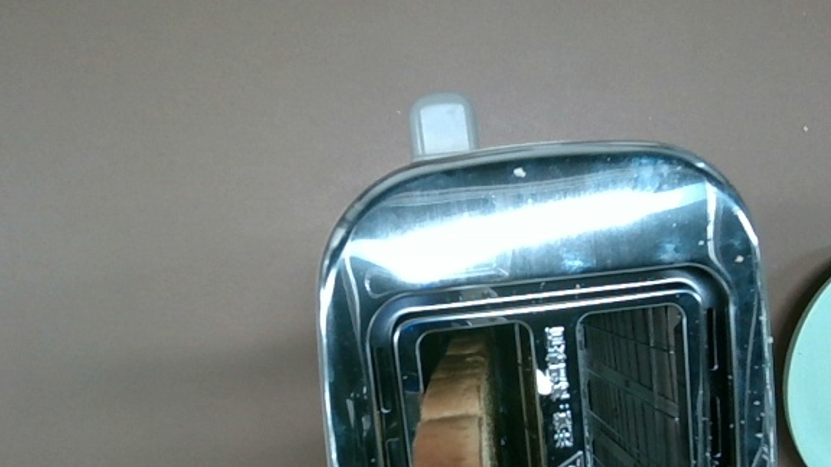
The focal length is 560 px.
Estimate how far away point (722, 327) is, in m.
0.185
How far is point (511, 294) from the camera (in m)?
0.175
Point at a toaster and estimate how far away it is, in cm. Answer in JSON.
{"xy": [603, 258], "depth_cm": 17.6}
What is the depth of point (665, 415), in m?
0.195
